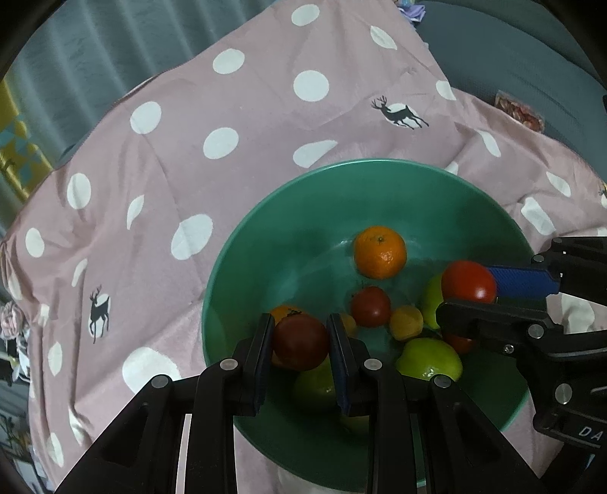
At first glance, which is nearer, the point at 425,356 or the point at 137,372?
the point at 425,356

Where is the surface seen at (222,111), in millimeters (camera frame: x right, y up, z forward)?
(-148, 276, 357)

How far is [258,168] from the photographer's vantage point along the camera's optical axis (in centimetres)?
31.7

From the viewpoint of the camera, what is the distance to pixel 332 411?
5.09 inches

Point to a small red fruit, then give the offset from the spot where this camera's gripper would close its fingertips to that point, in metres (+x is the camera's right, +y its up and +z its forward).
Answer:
(371, 307), offset (0.049, 0.001, 0.026)

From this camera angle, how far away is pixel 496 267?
87 millimetres

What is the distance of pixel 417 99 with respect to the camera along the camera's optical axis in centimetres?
32.7

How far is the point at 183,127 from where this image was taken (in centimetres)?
34.9

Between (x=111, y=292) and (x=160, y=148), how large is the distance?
0.897ft

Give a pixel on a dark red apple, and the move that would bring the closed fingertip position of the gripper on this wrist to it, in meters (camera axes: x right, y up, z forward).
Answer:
(299,342), offset (-0.001, -0.003, -0.029)

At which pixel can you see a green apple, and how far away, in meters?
(430,359), 0.119 meters

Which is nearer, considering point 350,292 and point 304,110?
point 350,292

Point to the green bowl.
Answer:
[242,243]

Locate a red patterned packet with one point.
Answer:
(518,110)

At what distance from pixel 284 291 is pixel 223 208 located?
157 millimetres

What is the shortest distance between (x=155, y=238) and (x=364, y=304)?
29.4 centimetres

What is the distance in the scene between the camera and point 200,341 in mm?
175

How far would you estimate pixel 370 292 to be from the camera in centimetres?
16.3

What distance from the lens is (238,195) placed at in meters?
0.294

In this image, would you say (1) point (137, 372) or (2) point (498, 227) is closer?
(2) point (498, 227)

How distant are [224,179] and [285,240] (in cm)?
20.0

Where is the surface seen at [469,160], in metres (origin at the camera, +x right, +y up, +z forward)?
(0.232, 0.137, 0.241)

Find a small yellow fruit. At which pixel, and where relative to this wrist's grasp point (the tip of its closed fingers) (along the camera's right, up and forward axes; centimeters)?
[406,323], offset (7.3, -0.9, 1.5)
